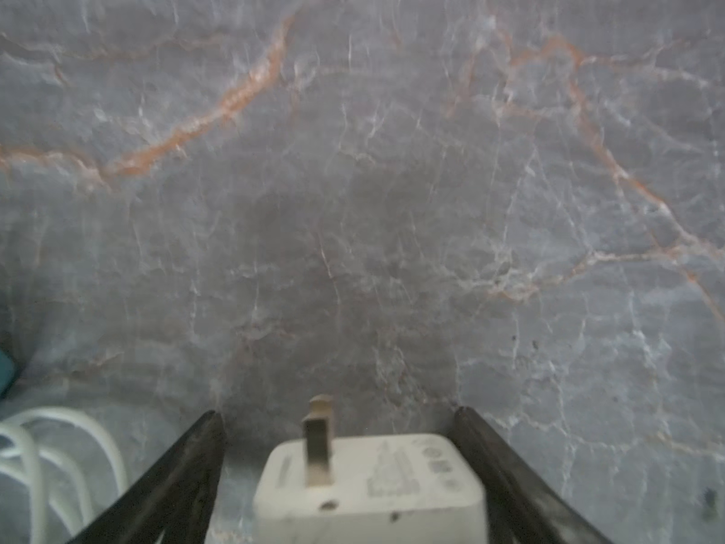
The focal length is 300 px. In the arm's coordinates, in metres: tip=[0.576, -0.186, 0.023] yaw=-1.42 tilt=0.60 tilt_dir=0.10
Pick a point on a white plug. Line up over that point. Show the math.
White plug: pixel (369, 486)
Spot straight below the gripper: (338, 431)
Gap right in the picture ≈ 0.006 m
Gap up in the picture ≈ -0.002 m
Picture right, in the arm's axes = (cos(yaw), sin(yaw)) = (cos(-1.42), sin(-1.42)) = (0.150, -0.989)
Picture up, in the arm's axes = (-sin(yaw), cos(yaw)) = (0.989, 0.150)
Move = gap right * picture right + gap up * picture up = 0.006 * (0.150, -0.989) + (-0.002) * (0.989, 0.150) = (-0.001, -0.006) m
Goal = tip + move = (0.576, -0.186) + (-0.001, -0.006) = (0.575, -0.192) m
Length of the move = sqrt((-0.001)^2 + (-0.006)^2) = 0.006 m
Lined up before the move (within 0.02 m)? 0.006 < 0.02, so yes
